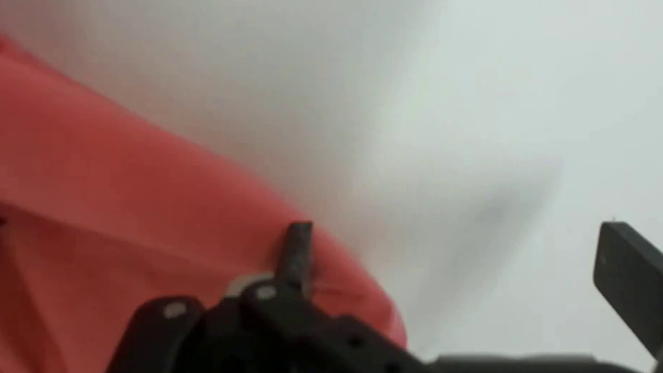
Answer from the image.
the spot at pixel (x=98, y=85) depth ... 177 millimeters
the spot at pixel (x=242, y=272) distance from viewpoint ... 171 millimeters
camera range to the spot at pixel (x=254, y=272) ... 171 millimeters
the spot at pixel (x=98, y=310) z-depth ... 209 millimeters
